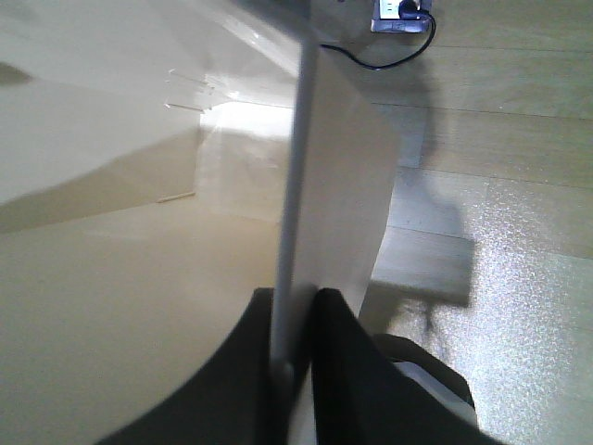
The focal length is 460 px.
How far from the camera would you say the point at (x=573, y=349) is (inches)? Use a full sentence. The depth of the point at (x=573, y=349) is 32.2 inches.
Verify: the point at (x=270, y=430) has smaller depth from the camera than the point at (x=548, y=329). Yep.
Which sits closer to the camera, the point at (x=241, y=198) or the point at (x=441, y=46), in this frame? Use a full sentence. Out of the point at (x=241, y=198) and the point at (x=441, y=46), closest to the camera is the point at (x=241, y=198).
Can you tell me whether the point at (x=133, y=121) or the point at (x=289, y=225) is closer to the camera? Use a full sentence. Of the point at (x=289, y=225) and the point at (x=133, y=121), the one nearer the lens is the point at (x=289, y=225).
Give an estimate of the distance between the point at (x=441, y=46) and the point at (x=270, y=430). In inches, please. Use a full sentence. Between the point at (x=441, y=46) and the point at (x=270, y=430), the distance is 37.6 inches.
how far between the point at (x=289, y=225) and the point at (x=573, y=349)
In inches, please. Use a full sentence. The estimated distance from the point at (x=573, y=349) to the point at (x=289, y=225) is 35.3 inches.
